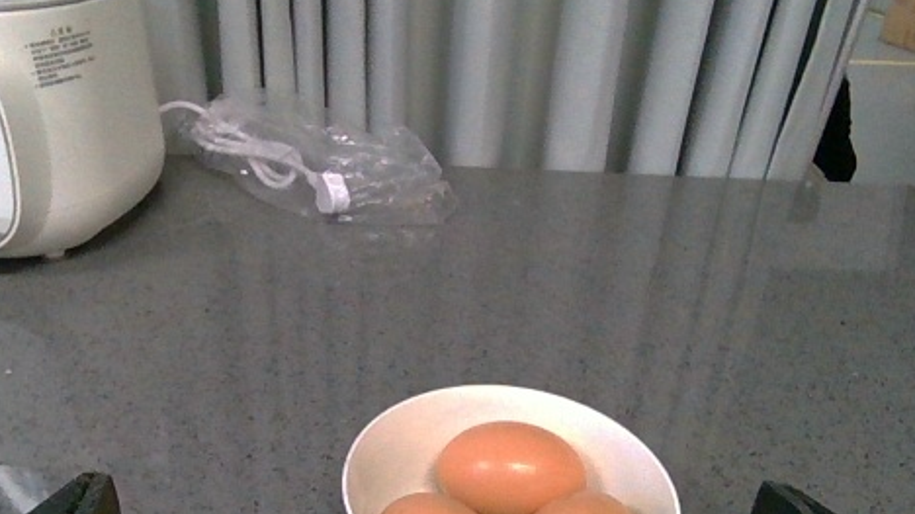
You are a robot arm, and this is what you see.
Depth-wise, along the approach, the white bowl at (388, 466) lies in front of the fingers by 16.5 cm.
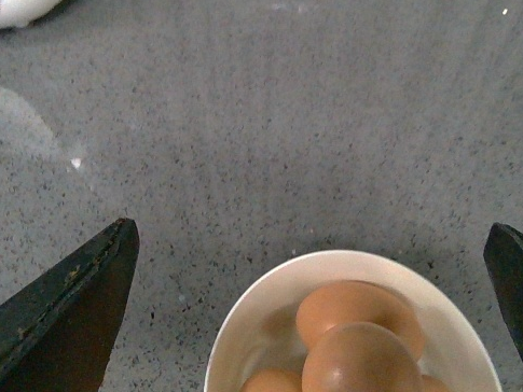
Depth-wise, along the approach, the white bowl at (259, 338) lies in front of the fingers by 4.8 cm.
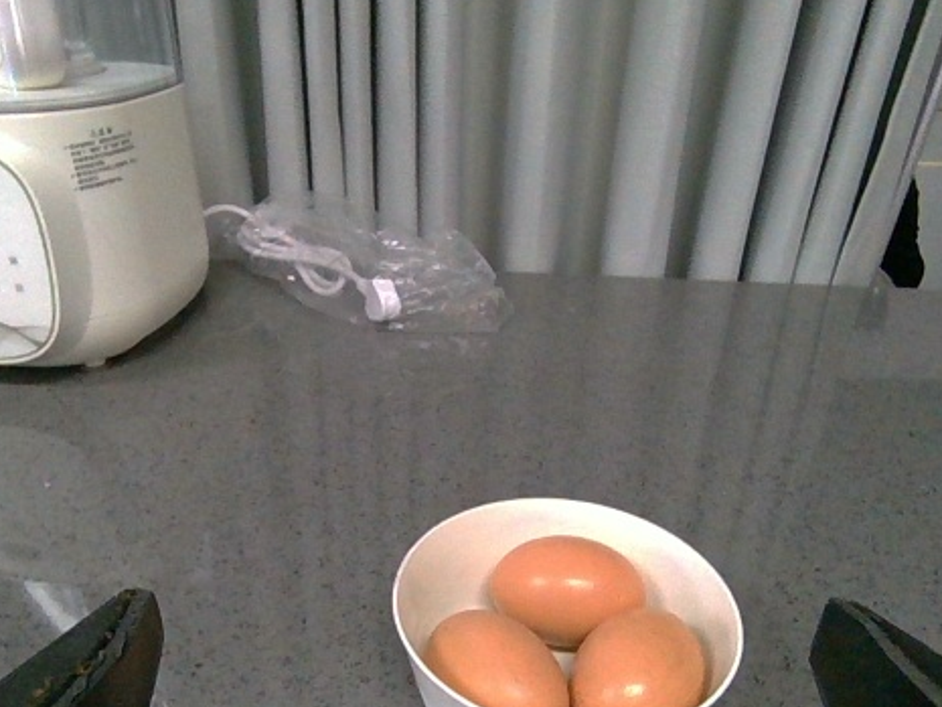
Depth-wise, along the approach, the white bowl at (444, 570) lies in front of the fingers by 17.0 cm.
